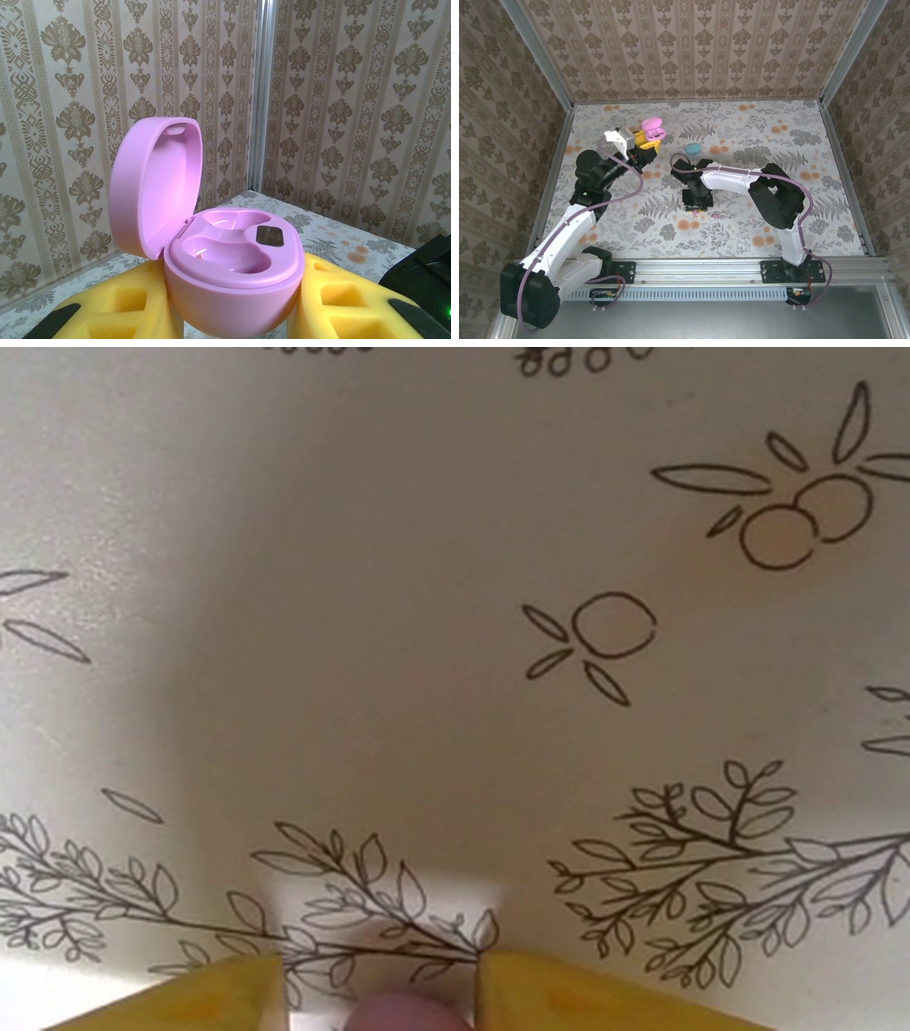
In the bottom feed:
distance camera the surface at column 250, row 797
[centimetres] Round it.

Around 8 centimetres.

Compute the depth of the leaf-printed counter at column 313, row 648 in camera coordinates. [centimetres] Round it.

Somewhere near 8 centimetres.

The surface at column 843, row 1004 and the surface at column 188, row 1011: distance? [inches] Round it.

Just about 2 inches.

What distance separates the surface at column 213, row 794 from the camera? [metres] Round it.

Roughly 0.08 metres from the viewpoint.

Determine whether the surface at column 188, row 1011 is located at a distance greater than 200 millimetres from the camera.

Nope

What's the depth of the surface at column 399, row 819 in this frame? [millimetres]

84 millimetres or so.

